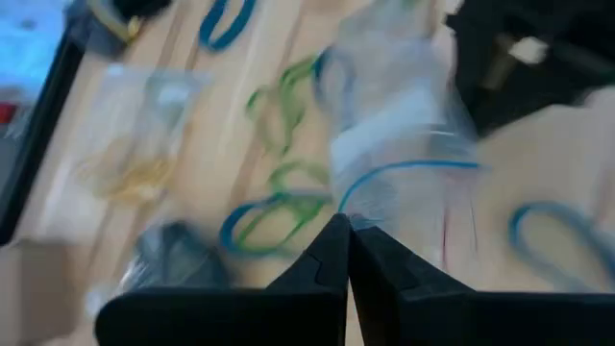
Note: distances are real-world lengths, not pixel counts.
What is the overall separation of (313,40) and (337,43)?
0.085 feet

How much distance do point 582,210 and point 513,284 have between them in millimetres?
69

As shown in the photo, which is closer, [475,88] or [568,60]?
[568,60]

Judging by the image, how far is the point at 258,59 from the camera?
1.065 feet

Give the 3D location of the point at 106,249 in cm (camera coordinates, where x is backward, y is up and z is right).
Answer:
(-34.9, -8.4, -23.2)

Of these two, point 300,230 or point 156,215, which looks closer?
point 300,230

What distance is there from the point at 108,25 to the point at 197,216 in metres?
0.261

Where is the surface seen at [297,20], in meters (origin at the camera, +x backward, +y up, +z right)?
(-0.317, 0.159, -0.013)

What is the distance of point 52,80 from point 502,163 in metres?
0.532

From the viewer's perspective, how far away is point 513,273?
0.719 ft

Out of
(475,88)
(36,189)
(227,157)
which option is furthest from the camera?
(36,189)

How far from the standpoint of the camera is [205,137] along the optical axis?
1.082 ft

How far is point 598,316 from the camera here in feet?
0.110

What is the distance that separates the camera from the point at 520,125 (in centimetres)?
23.4

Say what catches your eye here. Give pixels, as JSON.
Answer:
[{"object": "clear plastic bag", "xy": [405, 135]}]

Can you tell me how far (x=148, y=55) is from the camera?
0.381 m

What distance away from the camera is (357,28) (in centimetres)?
29.2

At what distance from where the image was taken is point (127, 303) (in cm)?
3.6
